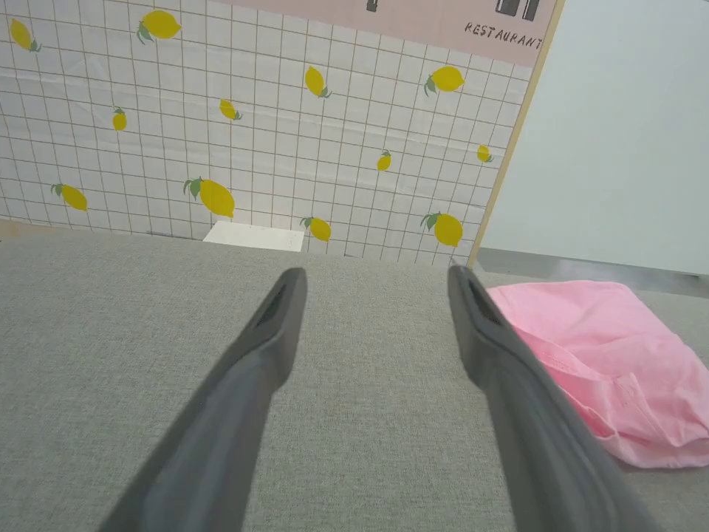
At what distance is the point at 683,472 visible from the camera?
235mm

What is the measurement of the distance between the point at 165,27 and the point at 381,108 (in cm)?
45.8

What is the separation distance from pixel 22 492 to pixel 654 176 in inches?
57.38

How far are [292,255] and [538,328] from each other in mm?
265

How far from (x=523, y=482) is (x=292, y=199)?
86.8cm

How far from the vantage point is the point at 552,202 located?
43.32 inches

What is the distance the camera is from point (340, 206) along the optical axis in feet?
2.967

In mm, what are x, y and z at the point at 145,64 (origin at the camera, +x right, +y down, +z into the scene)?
(-429, -413, 723)

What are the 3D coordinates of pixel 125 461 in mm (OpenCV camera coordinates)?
(-124, 106, 198)

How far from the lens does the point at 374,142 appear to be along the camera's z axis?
2.707ft

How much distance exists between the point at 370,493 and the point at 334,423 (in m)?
0.047

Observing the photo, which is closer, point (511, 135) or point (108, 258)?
point (108, 258)

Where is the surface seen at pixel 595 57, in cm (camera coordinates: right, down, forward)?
(62.3, -54.1, 89.0)

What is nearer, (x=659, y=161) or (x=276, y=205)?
(x=276, y=205)

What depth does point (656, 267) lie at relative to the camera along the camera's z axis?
124.3 cm

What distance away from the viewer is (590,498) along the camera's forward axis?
0.058m

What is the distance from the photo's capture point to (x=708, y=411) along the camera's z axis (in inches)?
8.96

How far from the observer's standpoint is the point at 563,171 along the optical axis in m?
1.048

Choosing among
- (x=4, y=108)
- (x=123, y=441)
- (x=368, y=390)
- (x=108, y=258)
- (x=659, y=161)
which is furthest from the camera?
(x=659, y=161)

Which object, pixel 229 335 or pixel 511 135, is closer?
pixel 229 335

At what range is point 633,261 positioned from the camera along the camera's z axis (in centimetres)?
122.6

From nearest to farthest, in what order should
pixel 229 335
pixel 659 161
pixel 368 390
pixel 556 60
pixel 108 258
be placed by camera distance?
1. pixel 368 390
2. pixel 229 335
3. pixel 108 258
4. pixel 556 60
5. pixel 659 161

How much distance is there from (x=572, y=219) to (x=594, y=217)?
0.072 meters
